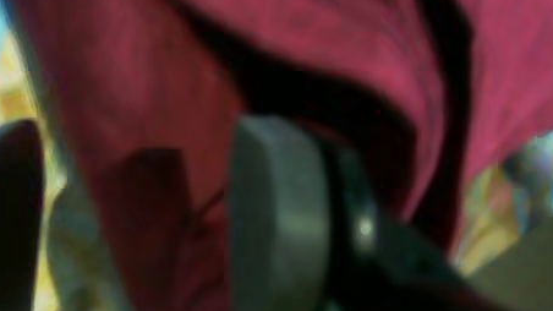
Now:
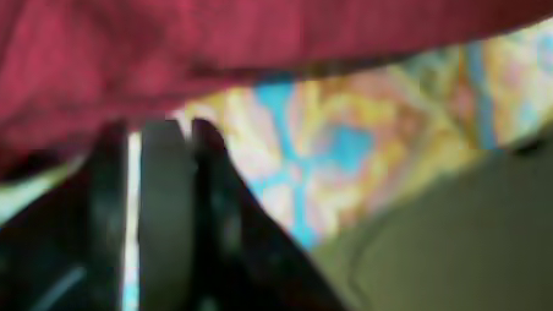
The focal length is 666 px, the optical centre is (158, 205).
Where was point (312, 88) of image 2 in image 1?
hidden
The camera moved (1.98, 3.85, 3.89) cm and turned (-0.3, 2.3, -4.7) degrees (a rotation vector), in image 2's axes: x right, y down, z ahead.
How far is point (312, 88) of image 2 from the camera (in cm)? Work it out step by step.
Match in image 1: hidden, so can't triangulate
Depth ≈ 18.0 cm
